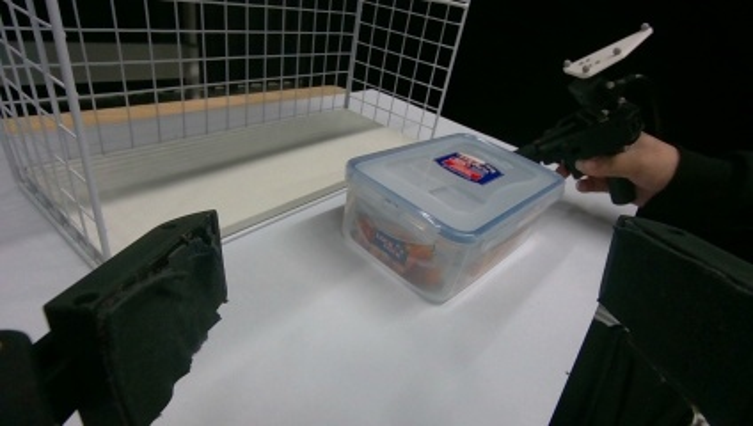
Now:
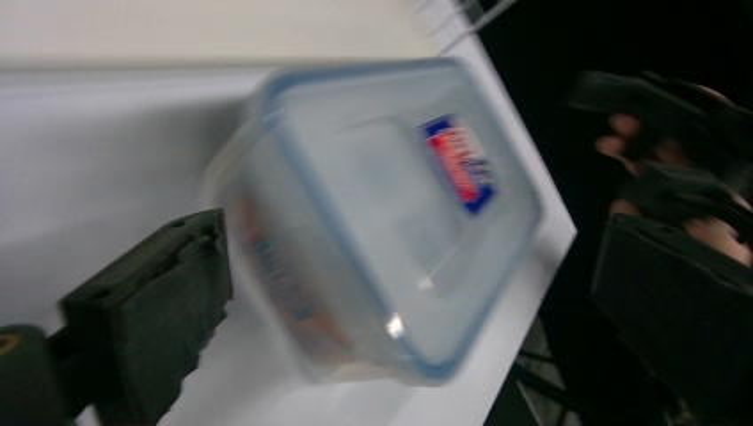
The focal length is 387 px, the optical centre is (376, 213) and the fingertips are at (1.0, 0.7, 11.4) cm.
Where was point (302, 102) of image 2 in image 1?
[366, 166]
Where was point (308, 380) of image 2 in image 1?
[432, 303]
